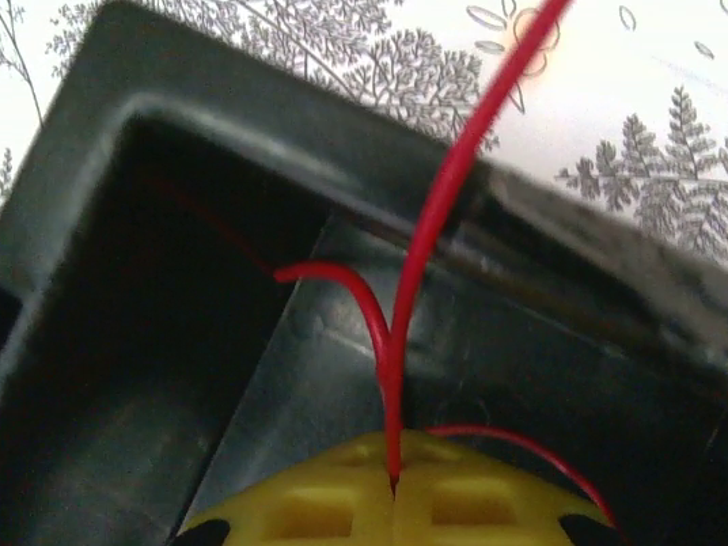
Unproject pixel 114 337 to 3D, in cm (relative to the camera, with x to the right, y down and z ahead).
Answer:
(-3.2, 0.8, 6.9)

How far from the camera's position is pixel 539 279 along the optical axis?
49 millimetres

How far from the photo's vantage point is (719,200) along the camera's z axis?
0.373 feet

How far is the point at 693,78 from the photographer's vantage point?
0.115 m

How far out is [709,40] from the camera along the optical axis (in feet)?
0.374

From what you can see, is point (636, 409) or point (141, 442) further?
point (636, 409)

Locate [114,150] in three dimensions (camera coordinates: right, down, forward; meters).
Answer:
(-0.025, -0.012, 0.053)

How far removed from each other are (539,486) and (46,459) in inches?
2.49

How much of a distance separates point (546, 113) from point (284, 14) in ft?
0.227

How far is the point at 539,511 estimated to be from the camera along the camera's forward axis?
64mm

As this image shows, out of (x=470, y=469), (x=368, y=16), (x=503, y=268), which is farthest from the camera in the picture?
(x=368, y=16)

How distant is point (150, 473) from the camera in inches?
3.89

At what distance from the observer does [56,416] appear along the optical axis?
0.215 feet

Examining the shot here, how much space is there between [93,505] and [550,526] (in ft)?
0.227

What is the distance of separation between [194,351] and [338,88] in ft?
0.237

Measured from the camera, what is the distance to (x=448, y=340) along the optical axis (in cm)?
12.0

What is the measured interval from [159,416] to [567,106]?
0.106 metres

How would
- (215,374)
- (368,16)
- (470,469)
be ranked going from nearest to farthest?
(470,469) < (215,374) < (368,16)

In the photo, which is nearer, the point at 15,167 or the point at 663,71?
the point at 663,71

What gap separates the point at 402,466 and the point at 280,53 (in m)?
0.102

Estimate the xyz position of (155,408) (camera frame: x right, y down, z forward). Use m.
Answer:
(-0.034, 0.022, 0.088)

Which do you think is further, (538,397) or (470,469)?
(538,397)

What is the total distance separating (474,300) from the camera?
11.8 cm
